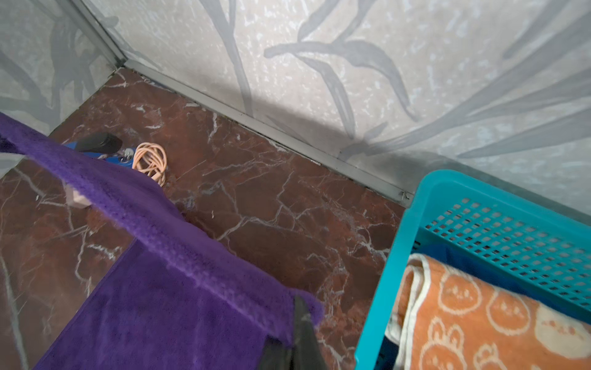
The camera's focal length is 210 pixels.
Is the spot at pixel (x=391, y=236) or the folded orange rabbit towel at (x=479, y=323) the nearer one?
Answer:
the folded orange rabbit towel at (x=479, y=323)
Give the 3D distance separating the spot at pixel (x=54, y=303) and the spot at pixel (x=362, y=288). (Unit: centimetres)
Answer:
44.3 centimetres
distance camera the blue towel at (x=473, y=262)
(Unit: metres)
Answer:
0.277 metres
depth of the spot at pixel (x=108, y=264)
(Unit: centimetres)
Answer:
31.8 centimetres
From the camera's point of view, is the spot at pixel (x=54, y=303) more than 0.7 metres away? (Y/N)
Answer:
N
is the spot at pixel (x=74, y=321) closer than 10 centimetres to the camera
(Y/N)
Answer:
N
